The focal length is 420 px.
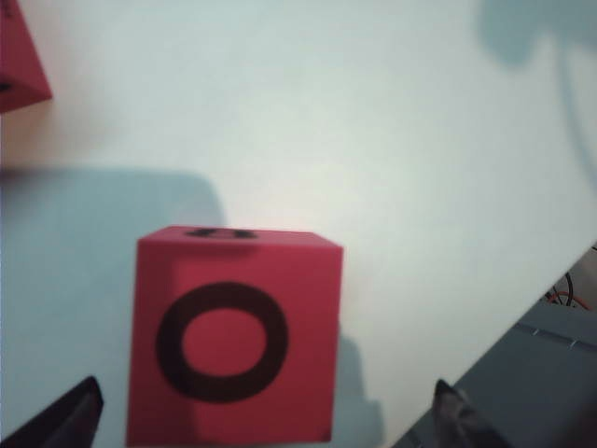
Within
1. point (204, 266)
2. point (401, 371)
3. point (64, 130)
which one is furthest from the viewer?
point (401, 371)

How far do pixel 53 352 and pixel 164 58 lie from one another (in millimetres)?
107

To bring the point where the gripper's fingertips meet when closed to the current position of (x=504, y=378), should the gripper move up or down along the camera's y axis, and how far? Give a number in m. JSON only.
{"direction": "down", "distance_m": 0.145}

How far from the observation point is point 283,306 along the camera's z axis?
0.105 meters

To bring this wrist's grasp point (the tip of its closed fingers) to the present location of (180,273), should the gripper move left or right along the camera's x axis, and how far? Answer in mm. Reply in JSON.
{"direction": "left", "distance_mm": 21}

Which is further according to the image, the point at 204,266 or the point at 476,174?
the point at 476,174

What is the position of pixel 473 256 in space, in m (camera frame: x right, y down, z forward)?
(0.065, 0.012, 0.166)

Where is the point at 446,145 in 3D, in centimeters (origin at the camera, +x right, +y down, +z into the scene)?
(5.3, -3.1, 16.2)

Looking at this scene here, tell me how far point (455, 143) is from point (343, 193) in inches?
1.88

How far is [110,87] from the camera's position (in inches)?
5.62

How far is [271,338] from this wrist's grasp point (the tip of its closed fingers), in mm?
14

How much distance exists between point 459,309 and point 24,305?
0.513 ft

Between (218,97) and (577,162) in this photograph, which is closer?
(218,97)

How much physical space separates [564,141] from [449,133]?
4.9cm

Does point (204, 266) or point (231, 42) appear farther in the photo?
point (231, 42)

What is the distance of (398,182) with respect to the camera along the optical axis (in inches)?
6.30

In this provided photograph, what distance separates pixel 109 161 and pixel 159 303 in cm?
6.7

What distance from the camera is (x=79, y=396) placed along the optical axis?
0.084m

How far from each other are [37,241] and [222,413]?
0.291 feet

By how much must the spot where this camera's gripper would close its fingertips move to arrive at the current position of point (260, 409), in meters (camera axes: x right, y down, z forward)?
(-0.002, 0.008, 0.010)

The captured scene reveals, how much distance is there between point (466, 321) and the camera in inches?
6.59

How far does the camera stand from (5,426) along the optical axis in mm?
144

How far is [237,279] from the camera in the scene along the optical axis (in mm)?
103

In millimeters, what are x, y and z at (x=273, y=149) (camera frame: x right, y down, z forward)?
(-12, -27, 152)

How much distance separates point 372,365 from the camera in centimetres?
16.2

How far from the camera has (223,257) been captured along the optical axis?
0.334 feet

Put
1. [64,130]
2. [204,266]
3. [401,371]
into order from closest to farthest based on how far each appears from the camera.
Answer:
[204,266] → [64,130] → [401,371]
